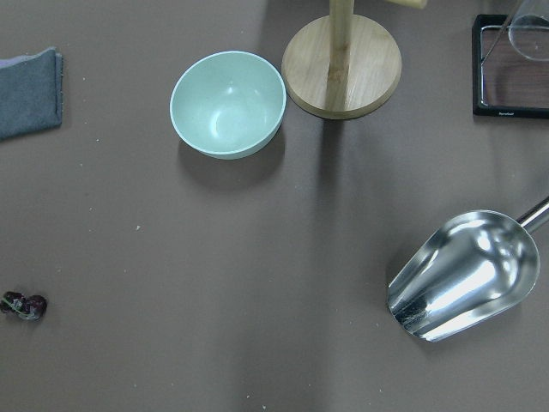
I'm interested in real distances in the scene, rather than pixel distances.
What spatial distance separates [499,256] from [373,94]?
0.756ft

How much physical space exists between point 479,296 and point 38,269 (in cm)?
49.7

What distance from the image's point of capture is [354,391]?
0.40 m

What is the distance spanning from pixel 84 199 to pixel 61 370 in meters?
0.20

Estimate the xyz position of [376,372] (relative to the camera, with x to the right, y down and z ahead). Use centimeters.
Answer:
(10.2, 17.0, 40.3)

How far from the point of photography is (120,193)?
49.7 centimetres

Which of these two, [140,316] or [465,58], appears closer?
[140,316]

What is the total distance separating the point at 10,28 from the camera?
0.60 m

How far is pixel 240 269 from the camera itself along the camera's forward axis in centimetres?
45.1

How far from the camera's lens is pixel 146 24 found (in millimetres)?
572

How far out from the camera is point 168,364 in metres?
0.43

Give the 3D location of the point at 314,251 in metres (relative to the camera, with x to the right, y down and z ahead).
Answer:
(0.044, 0.052, 0.447)

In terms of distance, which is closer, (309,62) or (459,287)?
(459,287)

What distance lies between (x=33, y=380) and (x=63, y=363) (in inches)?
1.46

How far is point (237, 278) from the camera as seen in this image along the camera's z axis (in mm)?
448

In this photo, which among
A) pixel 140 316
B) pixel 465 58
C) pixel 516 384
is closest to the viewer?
pixel 516 384

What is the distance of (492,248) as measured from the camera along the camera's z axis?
40.2 centimetres

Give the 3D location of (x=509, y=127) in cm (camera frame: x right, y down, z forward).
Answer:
(27.4, -9.0, 46.3)

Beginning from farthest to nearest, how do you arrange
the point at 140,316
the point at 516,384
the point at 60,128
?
the point at 60,128, the point at 140,316, the point at 516,384

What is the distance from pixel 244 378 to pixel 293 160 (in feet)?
0.83

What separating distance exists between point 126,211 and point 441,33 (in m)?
0.46

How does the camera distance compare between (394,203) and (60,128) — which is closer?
(394,203)

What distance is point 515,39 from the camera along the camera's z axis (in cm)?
45.0
